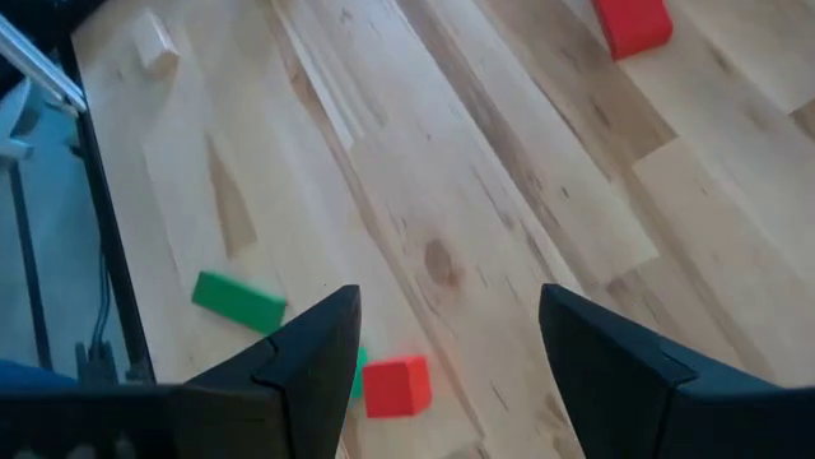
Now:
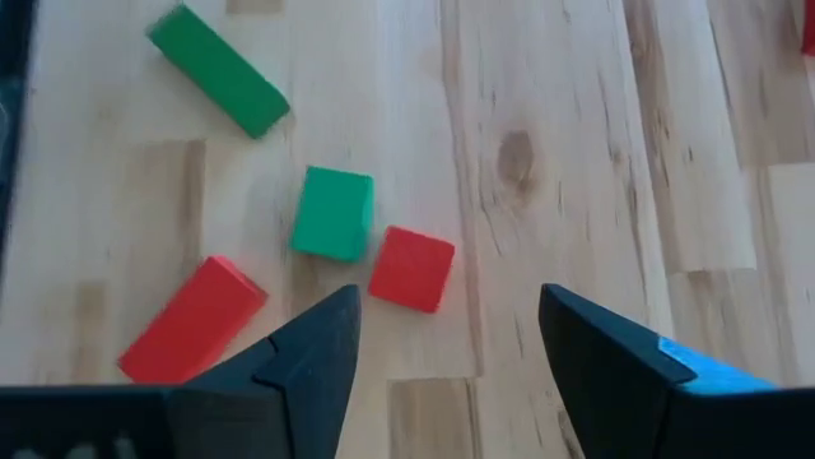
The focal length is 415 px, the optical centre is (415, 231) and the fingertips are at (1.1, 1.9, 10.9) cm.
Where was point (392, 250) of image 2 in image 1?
[376, 381]
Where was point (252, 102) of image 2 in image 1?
[265, 315]
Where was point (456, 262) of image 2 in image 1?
[431, 364]
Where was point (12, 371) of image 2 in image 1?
out of view
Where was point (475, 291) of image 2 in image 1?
[454, 375]
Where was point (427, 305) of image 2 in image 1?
[422, 406]
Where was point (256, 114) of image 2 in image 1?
[269, 321]
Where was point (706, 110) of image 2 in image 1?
[560, 149]
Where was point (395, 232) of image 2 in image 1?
[370, 368]
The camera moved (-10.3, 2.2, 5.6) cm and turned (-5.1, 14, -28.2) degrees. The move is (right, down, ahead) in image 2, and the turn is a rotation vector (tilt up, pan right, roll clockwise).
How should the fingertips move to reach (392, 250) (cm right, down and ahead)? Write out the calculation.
Match in image 1: (376, 381)
Lens distortion: small
With the camera's turn undone = (376, 381) rotated by (5.1, -14, 28.2) degrees = (213, 288)
Disparity in x = 213 − 392 = -179 px
Pixels from centre = 213 − 415 = -202 px
Depth = (focal length × move right − pixels from centre × move ahead) / disparity = (415 × (-10.3) − (-202) × 5.6) / (-179) = (-4274.5 − (-1131.2)) / (-179) = -3143.3 / (-179) = 17.6 cm
Right of the camera = (x − centre x) × depth / focal length = (392 − 415) × 17.6 / 415 = -1.0 cm
Down from the camera = (y − centre y) × depth / focal length = (250 − 231) × 17.6 / 415 = 0.8 cm
Offset = (right, down, depth) − fingertips = (-1.0, 0.8, 17.6) − (1.1, 1.9, 10.9) = (-2.1, -1.1, 6.7) cm
Between the fingers? no
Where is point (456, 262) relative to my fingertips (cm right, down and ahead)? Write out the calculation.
Match in image 1: (431, 364)
Lens distortion: small
With the camera's turn undone = (431, 364) rotated by (5.1, -14, 28.2) degrees = (276, 297)
Disparity in x = 276 − 456 = -180 px
Pixels from centre = 276 − 415 = -139 px
Depth = (focal length × move right − pixels from centre × move ahead) / disparity = (415 × (-10.3) − (-139) × 5.6) / (-180) = (-4274.5 − (-778.4)) / (-180) = -3496.1 / (-180) = 19.4 cm
Right of the camera = (x − centre x) × depth / focal length = (456 − 415) × 19.4 / 415 = 1.9 cm
Down from the camera = (y − centre y) × depth / focal length = (262 − 231) × 19.4 / 415 = 1.4 cm
Offset = (right, down, depth) − fingertips = (1.9, 1.4, 19.4) − (1.1, 1.9, 10.9) = (0.8, -0.5, 8.5) cm
Between the fingers? no
